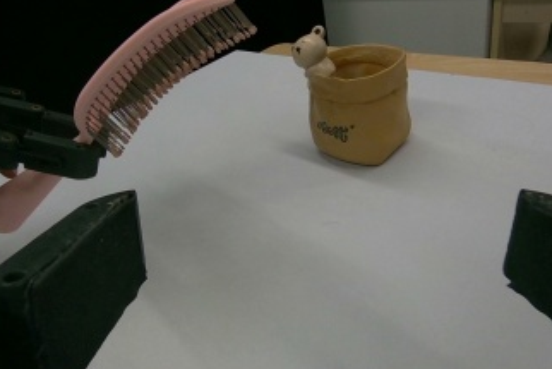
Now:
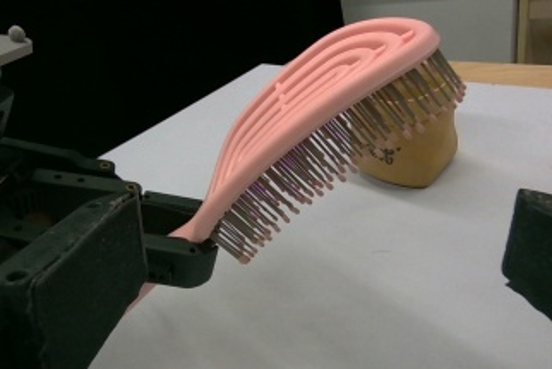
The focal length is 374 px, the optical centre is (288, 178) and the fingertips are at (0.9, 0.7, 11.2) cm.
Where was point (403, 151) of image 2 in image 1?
[357, 130]
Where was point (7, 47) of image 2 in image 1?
out of view
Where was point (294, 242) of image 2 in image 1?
[245, 212]
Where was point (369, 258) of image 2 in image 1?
[317, 228]
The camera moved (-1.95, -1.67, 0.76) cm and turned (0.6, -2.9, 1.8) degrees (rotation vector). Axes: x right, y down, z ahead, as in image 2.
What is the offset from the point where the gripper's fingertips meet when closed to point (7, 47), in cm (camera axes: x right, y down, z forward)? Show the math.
Match in image 1: out of view, so can't triangulate
Depth by eye ≈ 14.8 cm
Right of the camera ≈ -11.3 cm
Down from the camera ≈ -5.2 cm
Offset = (right, down, depth) - fingertips = (-11.3, -5.2, 14.8) - (0.9, 0.7, 11.2) = (-12.2, -5.9, 3.6) cm
Between the fingers? no
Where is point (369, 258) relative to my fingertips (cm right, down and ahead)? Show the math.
Match in image 1: (317, 228)
Lens distortion: small
With the camera's turn undone = (317, 228) rotated by (-0.6, 2.9, -1.8) degrees = (338, 231)
Parallax in x = 338 - 369 = -31 px
Pixels from centre = 338 - 288 = 50 px
Depth = (focal length · move right - pixels from centre · move ahead) / parallax = (374 · (-1.95) - 50 · 0.76) / (-31) = (-729.3 - 38) / (-31) = -767.3 / (-31) = 24.8 cm
Right of the camera = (x - centre x) · depth / focal length = (369 - 288) · 24.8 / 374 = 5.4 cm
Down from the camera = (y - centre y) · depth / focal length = (258 - 178) · 24.8 / 374 = 5.3 cm
Offset = (right, down, depth) - fingertips = (5.4, 5.3, 24.8) - (0.9, 0.7, 11.2) = (4.5, 4.6, 13.6) cm
Between the fingers? no
